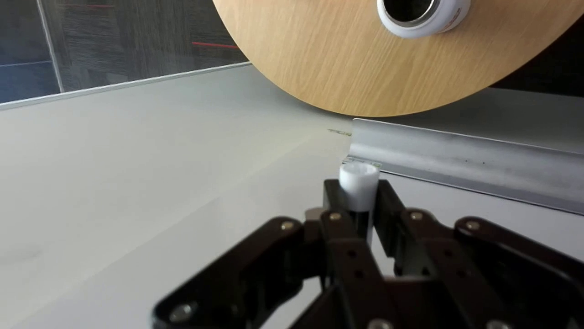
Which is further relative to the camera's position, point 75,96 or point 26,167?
point 75,96

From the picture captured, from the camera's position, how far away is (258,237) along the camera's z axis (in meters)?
0.113

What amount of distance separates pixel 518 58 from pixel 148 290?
601 millimetres

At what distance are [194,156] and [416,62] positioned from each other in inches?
16.56

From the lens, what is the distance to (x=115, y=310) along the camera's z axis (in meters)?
0.226

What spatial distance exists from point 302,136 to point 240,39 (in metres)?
0.301

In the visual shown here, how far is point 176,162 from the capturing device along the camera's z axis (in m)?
0.498

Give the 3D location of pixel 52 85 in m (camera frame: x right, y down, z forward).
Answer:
(-2.095, -0.691, 2.898)

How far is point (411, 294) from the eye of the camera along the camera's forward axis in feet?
0.296

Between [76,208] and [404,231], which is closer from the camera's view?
[404,231]

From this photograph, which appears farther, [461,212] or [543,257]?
[461,212]

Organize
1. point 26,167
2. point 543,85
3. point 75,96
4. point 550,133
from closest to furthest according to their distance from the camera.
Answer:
point 26,167 < point 550,133 < point 75,96 < point 543,85

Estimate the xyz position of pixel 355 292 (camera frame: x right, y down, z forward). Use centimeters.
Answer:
(1.5, 3.1, 8.0)

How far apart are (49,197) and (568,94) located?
1348mm

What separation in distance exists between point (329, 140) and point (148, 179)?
27.3 centimetres

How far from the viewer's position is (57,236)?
0.327m

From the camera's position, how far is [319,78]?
701 mm

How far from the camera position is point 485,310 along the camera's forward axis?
7.4 cm

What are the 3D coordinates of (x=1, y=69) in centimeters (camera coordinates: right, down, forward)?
(-224.3, -73.3, 256.2)

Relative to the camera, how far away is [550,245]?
1.004 ft

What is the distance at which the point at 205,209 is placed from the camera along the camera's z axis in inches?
13.49

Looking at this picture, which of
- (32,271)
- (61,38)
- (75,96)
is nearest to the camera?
(32,271)

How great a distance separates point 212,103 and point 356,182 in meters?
0.742
